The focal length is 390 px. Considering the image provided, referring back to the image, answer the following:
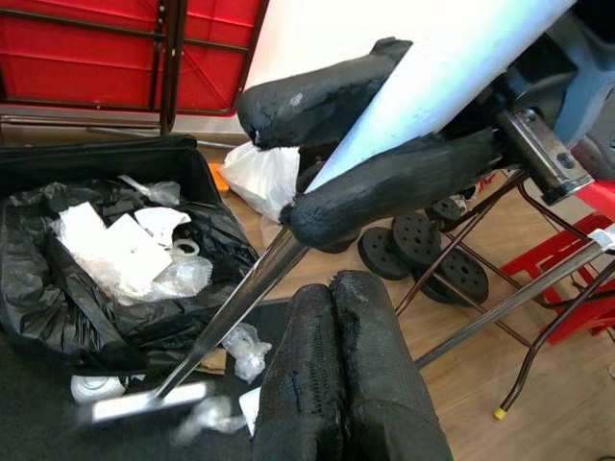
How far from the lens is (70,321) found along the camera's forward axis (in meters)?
0.611

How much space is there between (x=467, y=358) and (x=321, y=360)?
1.178 metres

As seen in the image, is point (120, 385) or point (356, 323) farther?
point (120, 385)

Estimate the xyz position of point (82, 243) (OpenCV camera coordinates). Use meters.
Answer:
(-0.432, 0.031, 0.725)

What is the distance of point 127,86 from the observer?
3.014 feet

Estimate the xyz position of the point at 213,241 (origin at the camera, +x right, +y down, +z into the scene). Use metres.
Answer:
(-0.205, 0.030, 0.810)

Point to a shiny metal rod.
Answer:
[240,303]

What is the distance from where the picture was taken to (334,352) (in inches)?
2.80

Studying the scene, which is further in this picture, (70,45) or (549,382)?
(549,382)

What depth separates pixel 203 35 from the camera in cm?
91.0

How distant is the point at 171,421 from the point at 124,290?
26.6 cm

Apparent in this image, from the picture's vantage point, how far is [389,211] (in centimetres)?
12.1

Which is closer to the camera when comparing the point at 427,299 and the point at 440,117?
the point at 440,117

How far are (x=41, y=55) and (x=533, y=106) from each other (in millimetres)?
976

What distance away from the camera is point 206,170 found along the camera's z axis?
85.5 centimetres

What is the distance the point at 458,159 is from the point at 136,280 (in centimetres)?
71.9

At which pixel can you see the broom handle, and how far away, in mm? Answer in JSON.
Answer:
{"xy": [453, 68], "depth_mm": 110}

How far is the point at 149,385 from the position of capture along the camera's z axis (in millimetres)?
758

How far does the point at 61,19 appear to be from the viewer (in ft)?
2.531
